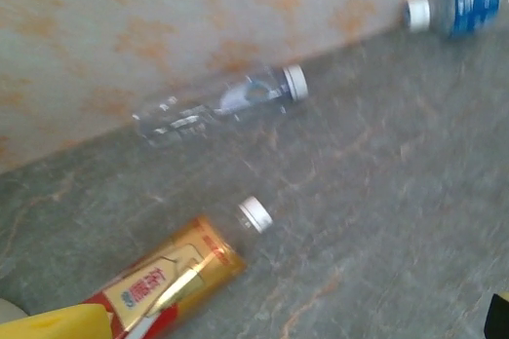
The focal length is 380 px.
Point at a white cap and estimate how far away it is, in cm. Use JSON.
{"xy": [294, 77], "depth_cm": 39.6}
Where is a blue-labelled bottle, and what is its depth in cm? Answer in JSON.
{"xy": [468, 0], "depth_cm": 39.6}
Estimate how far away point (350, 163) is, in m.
0.400
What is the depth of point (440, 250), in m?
0.358
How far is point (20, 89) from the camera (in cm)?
36.1
